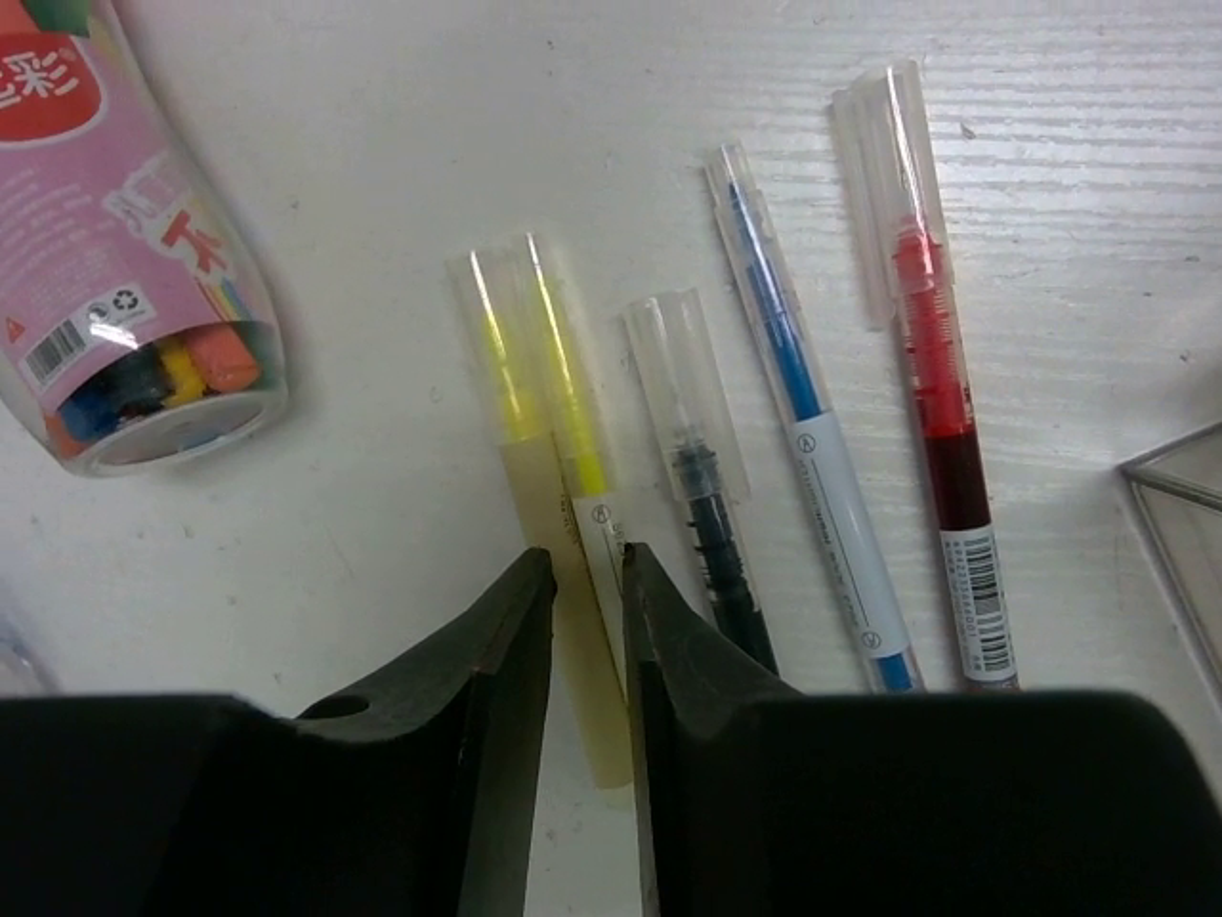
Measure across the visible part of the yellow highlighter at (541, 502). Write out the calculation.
True span ~ 11.8 cm
Opposite edges: (479, 250), (612, 788)
Span in the image = sqrt((612 - 479)**2 + (788 - 250)**2) = 554 px
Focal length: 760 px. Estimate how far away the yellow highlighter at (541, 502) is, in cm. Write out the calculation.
Distance from the camera = focal length * true span / span in the image = 760 * 11.8 / 554 = 16.2 cm
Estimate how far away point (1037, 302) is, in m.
0.14
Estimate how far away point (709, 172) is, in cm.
14.4
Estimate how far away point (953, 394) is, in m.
0.14
